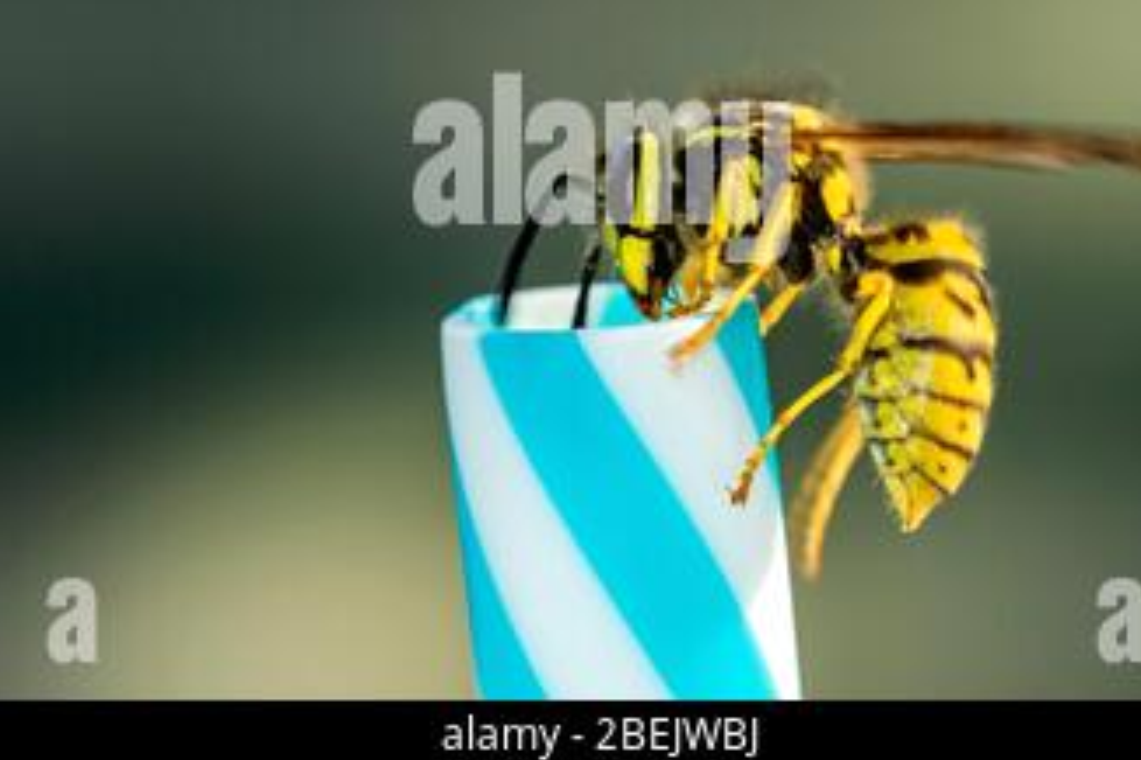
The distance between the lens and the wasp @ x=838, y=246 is 66mm.
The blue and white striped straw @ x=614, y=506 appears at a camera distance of 57mm.
